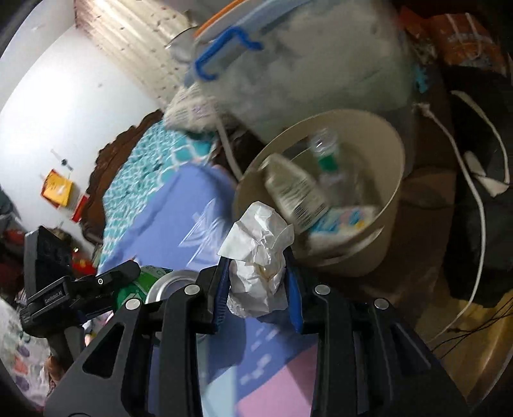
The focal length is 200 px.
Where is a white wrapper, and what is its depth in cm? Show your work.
Position in the image: (257, 241)
Opposite edges: (225, 257), (285, 262)
Apparent size = √((285 − 225)² + (262 − 257)²) = 60 px
Real size ≈ 3.2 cm
Depth = focal length × real size / apparent size = 200 × 3.2 / 60 = 10.7 cm
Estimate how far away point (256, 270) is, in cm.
9.6
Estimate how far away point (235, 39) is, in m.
0.194
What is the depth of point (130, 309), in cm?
6.4
